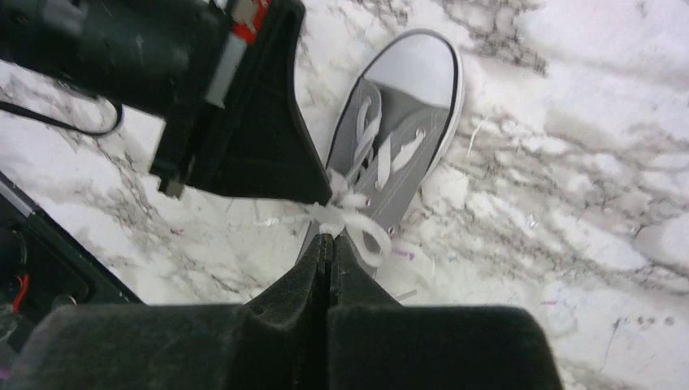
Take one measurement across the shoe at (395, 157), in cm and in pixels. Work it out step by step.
Physical size ≈ 8.1 cm
Edges: (335, 130), (430, 173)
Size in the image = √((430 - 335)² + (173 - 130)²) = 104 px
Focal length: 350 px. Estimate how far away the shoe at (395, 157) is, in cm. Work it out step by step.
Distance = focal length · physical size / size in the image = 350 · 8.1 / 104 = 27.3 cm
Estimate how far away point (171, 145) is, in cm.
14.5
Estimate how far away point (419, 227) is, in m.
0.295
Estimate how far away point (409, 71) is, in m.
0.254
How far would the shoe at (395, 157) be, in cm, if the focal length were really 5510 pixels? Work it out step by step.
Distance = focal length · physical size / size in the image = 5510 · 8.1 / 104 = 429.1 cm
